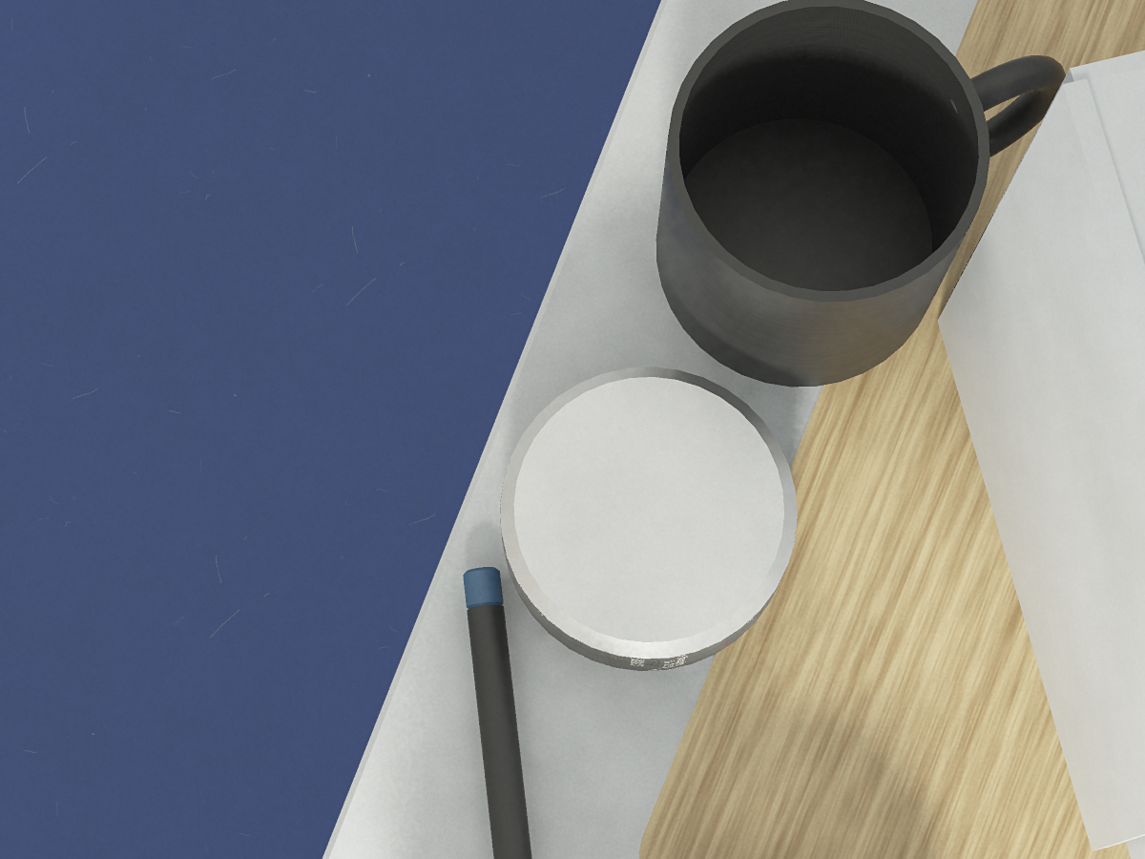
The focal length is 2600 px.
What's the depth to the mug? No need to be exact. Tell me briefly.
Measured from the camera, the mug is 0.79 m away.

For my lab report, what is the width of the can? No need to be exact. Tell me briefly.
The real width of the can is roughly 0.08 m.

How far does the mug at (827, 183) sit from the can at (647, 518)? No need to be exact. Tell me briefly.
The 3D distance between the can at (647, 518) and the mug at (827, 183) comes to 0.13 m.

